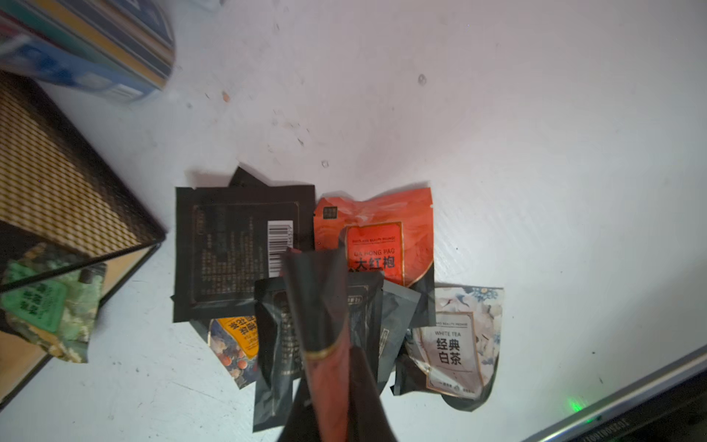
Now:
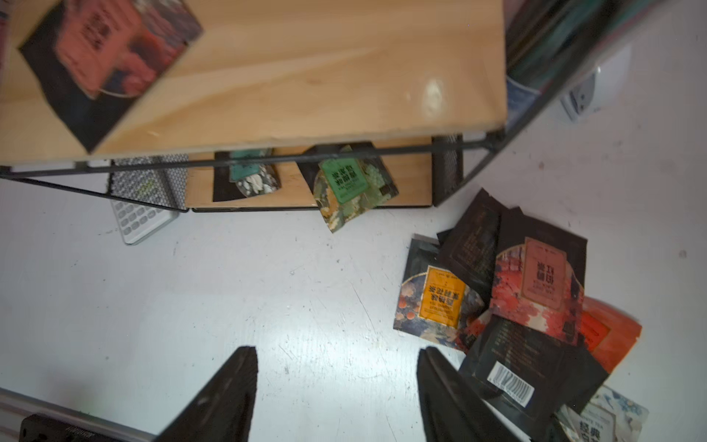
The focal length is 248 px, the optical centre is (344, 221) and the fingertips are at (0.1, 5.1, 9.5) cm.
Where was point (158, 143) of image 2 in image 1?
out of view
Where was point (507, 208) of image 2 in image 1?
[229, 179]
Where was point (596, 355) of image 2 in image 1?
[408, 259]
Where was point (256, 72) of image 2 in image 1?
out of view
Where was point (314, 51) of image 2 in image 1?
out of view
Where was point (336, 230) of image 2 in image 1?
[85, 357]
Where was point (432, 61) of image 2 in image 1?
out of view
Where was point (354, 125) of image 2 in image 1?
out of view
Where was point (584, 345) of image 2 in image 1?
[379, 279]
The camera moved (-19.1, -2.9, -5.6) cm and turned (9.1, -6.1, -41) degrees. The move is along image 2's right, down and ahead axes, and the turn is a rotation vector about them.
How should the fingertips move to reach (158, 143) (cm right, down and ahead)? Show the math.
Same point in image 1: out of view, so can't triangulate
Depth ≈ 12.9 cm
Right of the camera ≈ -9.7 cm
Down from the camera ≈ -3.8 cm
From the fingertips = (right, down, depth) − fingertips = (-9.7, -3.8, 12.9) − (0.1, 5.1, 9.5) = (-9.8, -8.9, 3.4) cm
Between the fingers? no
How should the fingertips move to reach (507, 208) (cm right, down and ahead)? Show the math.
Same point in image 1: (229, 179)
Lens distortion: small
Corrected for the turn = (229, 179) rotated by (-9.1, 6.1, 41) degrees = (299, 165)
Shift in x = 299 − 507 = -208 px
Pixels from centre = 299 − 344 = -45 px
Depth = (focal length × move right − pixels from centre × move ahead) / shift = (248 × (-19.1) − (-45) × (-5.6)) / (-208) = (-4736.8 − 252) / (-208) = -4988.8 / (-208) = 24.0 cm
Right of the camera = (x − centre x) × depth / focal length = (507 − 344) × 24.0 / 248 = 15.8 cm
Down from the camera = (y − centre y) × depth / focal length = (208 − 221) × 24.0 / 248 = -1.3 cm
From the fingertips = (right, down, depth) − fingertips = (15.8, -1.3, 24.0) − (0.1, 5.1, 9.5) = (15.7, -6.4, 14.5) cm
Between the fingers? no
